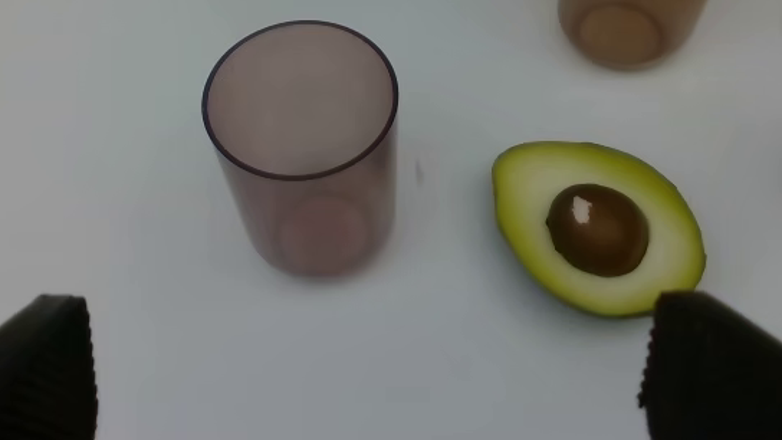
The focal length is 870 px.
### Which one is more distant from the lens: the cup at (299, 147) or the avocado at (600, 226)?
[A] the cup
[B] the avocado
A

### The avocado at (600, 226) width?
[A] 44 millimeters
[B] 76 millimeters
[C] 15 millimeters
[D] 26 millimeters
B

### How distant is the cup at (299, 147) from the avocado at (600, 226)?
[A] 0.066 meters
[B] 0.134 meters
B

